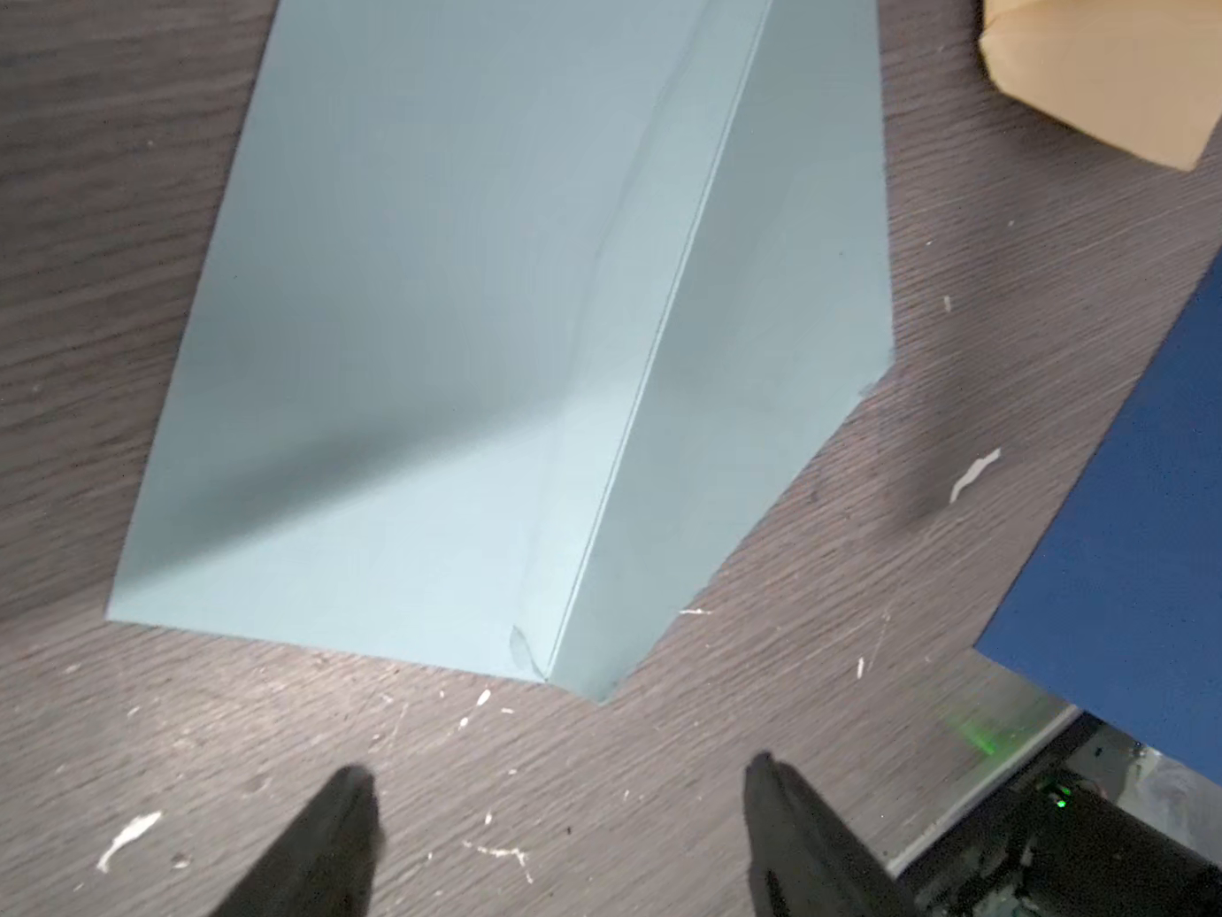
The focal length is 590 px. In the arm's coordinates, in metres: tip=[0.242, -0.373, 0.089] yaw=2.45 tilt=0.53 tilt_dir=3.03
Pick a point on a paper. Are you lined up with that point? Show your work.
Paper: at (1125, 40)
Where the gripper would land: (442, 628)
Error right in the image ~ 0.246 m
Error up in the image ~ 0.166 m
Image right, in the arm's axes = (cos(yaw), sin(yaw)) = (cos(2.45), sin(2.45)) = (-0.770, 0.638)
Image up, in the arm's axes = (-sin(yaw), cos(yaw)) = (-0.638, -0.770)
Move = error right * image right + error up * image up = 0.246 * (-0.770, 0.638) + 0.166 * (-0.638, -0.770) = (-0.295, 0.029) m
Target = tip + move = (0.242, -0.373) + (-0.295, 0.029) = (-0.053, -0.344) m
Distance to move = sqrt((-0.295)**2 + 0.029**2) = 0.296 m
Lined up (within 0.02 m)? 0.296 >= 0.02, so no
